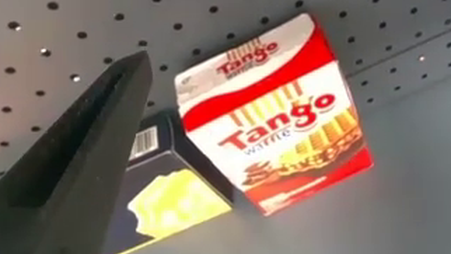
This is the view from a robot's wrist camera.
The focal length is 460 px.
Query: The red wafer box at pixel column 269, row 115: how wide? Reply in plain English.
Result: The red wafer box at pixel column 269, row 115: about 9.8 cm.
Query: What is the distance between the camera and the red wafer box at pixel column 269, row 115? Reply in plain English.
Result: The camera is 28.3 cm from the red wafer box at pixel column 269, row 115.
